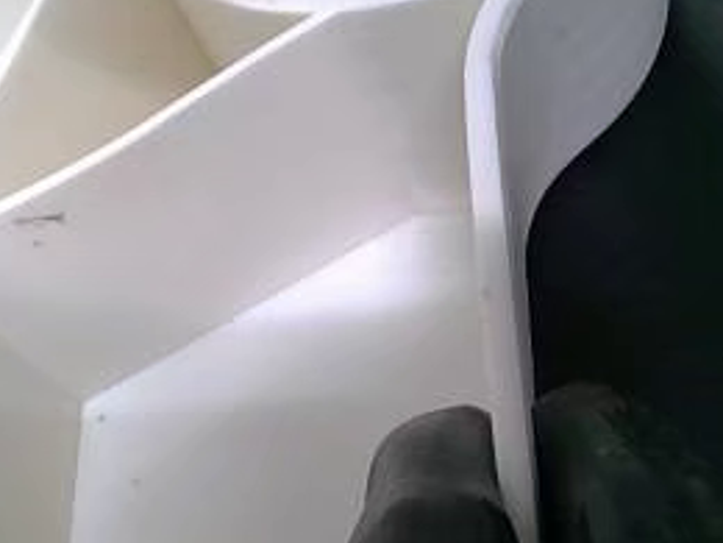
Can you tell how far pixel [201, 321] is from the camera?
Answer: 5.9 in.
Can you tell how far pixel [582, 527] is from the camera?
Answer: 2.7 in.
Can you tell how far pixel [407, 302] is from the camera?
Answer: 5.6 in.
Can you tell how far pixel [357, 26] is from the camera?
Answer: 4.3 in.
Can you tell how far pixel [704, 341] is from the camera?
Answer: 4.9 in.
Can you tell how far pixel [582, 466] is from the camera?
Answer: 2.9 in.
